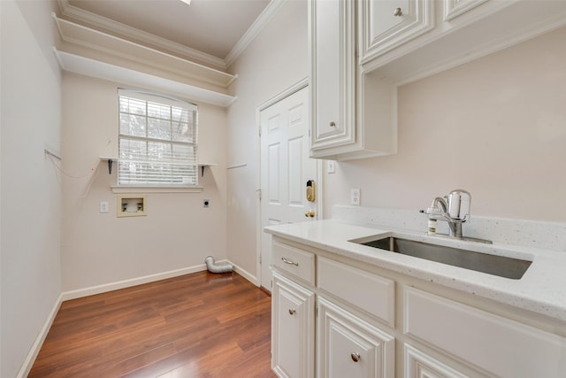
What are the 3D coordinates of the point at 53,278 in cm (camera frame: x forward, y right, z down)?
(214, -211, 82)

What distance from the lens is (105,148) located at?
8.62 ft

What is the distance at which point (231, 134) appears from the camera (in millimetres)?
3336

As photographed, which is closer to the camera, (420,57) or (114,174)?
(420,57)

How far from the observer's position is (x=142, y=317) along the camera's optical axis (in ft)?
6.97

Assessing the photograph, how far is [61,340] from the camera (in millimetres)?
1798

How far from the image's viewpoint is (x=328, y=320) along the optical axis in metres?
1.07

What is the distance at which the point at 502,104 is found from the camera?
3.48 ft

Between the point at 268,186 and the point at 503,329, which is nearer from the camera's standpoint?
the point at 503,329

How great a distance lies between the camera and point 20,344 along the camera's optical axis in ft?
4.65

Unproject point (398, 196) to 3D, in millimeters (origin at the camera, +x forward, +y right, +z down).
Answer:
(1437, 711, 49)

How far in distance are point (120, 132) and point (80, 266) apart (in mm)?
1527

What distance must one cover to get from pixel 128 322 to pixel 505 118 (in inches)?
116

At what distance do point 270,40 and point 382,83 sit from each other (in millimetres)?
1691

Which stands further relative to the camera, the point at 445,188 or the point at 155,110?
the point at 155,110

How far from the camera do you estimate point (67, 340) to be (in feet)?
5.90

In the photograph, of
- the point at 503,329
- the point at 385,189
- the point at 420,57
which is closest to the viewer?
the point at 503,329

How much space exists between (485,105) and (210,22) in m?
2.77

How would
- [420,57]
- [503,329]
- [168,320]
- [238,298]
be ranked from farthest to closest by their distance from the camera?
1. [238,298]
2. [168,320]
3. [420,57]
4. [503,329]

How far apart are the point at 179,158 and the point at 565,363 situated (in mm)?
3343

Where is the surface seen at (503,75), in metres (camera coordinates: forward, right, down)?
(1.06, 1.00, -0.51)

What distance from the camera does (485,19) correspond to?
0.87 metres

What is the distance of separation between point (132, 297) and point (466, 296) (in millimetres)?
2944
